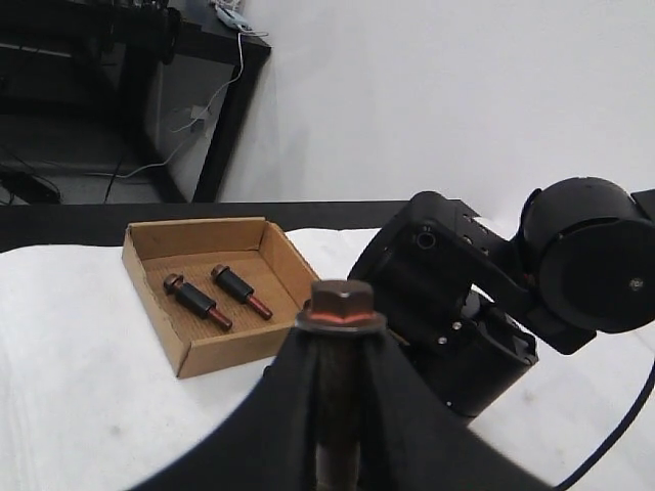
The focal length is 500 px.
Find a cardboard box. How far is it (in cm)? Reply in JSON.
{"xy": [220, 347], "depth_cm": 39.8}
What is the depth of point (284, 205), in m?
0.680
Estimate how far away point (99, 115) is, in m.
2.066
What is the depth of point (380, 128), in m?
1.049
